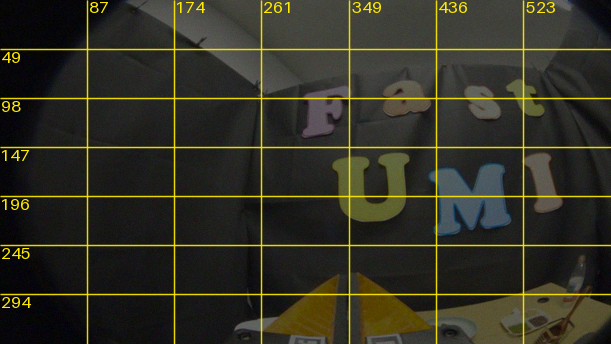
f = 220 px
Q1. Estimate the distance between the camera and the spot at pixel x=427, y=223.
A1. 0.73 m.

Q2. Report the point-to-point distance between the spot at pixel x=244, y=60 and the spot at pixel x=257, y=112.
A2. 1.25 m.

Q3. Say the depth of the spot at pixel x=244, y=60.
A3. 2.12 m.

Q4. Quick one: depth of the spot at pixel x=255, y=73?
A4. 2.28 m.

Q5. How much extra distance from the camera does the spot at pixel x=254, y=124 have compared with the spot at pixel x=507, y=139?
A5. 0.81 m.

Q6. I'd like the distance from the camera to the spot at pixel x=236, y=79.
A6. 1.28 m.

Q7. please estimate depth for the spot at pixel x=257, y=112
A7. 1.46 m.

